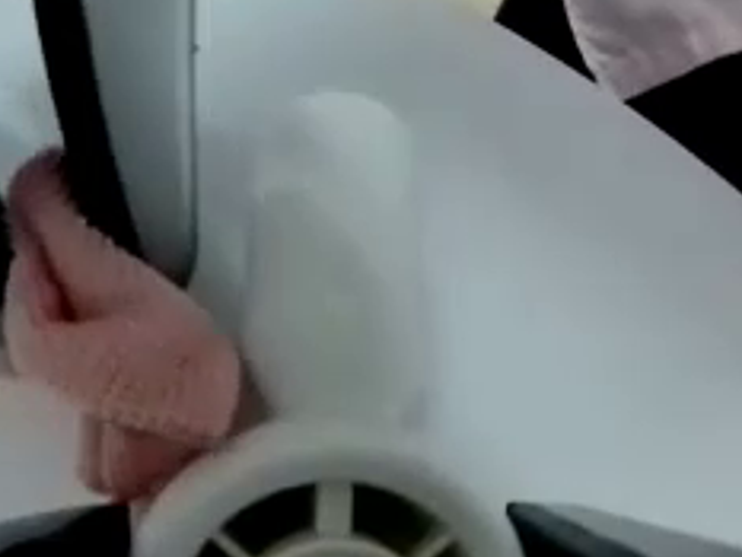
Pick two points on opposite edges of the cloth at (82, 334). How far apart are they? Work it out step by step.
True size ≈ 2.8 cm
Edges: (23, 378), (159, 278)
Size in the image = √((159 - 23)² + (378 - 278)²) = 169 px
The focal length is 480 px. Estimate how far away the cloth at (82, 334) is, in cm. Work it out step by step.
Depth = focal length · true size / size in the image = 480 · 2.8 / 169 = 8.0 cm
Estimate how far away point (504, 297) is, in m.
0.131
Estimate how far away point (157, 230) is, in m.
0.086
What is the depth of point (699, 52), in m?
0.179
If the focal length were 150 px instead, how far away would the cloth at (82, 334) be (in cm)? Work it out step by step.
Depth = focal length · true size / size in the image = 150 · 2.8 / 169 = 2.5 cm
